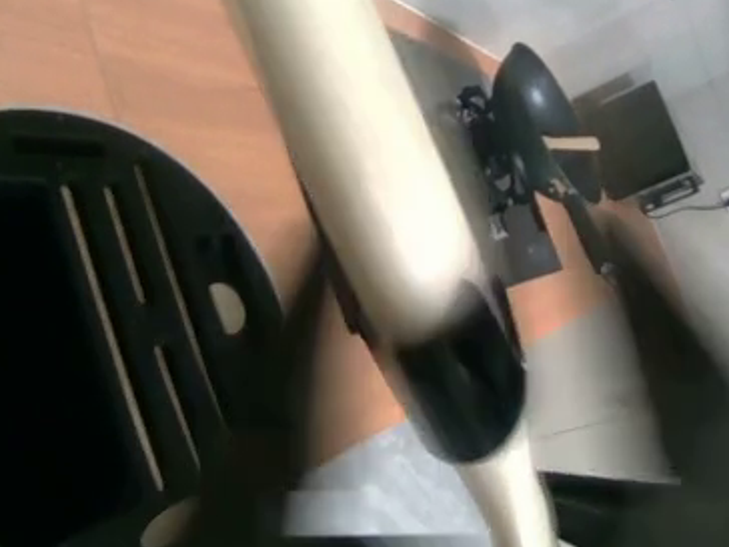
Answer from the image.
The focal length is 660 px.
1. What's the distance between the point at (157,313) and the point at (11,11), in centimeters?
34.8cm
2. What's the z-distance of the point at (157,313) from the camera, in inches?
7.8in
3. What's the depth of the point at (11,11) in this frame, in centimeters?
44.0cm
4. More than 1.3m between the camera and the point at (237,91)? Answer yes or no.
no
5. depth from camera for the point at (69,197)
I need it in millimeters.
184mm
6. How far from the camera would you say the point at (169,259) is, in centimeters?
20.9cm
